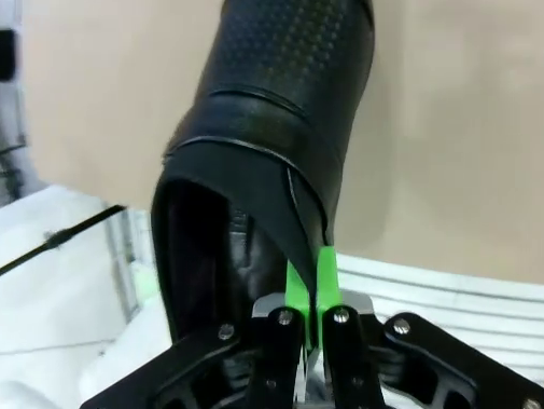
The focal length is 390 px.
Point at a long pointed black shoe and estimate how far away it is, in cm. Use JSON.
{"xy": [247, 195], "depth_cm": 13.0}
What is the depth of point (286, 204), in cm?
13.3
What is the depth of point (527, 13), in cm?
24.2
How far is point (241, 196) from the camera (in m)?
0.130
